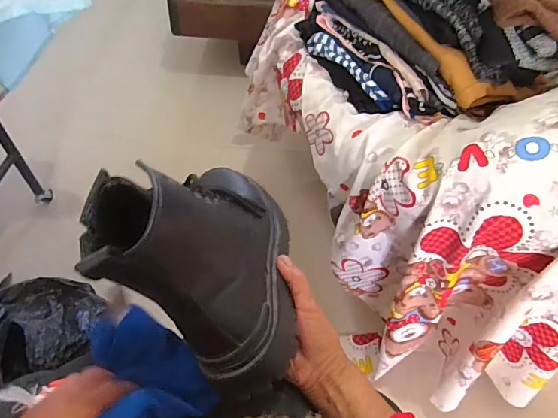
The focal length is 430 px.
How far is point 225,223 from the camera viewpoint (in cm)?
39.0

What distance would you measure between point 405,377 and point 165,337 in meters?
0.619

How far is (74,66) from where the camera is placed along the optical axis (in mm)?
1327

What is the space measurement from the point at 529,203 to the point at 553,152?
0.213ft

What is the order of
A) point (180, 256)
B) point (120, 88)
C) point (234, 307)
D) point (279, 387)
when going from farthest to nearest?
point (120, 88) > point (279, 387) > point (234, 307) > point (180, 256)

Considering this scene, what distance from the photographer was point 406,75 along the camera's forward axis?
0.673 meters

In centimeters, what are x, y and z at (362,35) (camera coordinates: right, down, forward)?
(13.9, -28.7, 71.8)

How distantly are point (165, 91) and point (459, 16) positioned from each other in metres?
1.059

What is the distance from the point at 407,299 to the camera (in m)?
0.705

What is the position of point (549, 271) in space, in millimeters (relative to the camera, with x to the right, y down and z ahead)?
(344, 80, 552)

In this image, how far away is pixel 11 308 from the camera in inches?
31.08

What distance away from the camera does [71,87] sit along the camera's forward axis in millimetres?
1285

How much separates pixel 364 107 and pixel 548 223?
0.330 metres

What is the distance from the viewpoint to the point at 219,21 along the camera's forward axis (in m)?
1.209

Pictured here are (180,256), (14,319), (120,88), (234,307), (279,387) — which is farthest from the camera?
(120,88)

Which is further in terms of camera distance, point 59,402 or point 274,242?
point 274,242

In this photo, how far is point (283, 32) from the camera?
817 mm

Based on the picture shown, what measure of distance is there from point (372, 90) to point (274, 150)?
481 millimetres

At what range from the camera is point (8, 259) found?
928mm

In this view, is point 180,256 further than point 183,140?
No

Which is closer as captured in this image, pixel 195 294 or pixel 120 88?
pixel 195 294

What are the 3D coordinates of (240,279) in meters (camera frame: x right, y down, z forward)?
(-0.033, 0.060, 0.367)

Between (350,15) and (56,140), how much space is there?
0.830 m
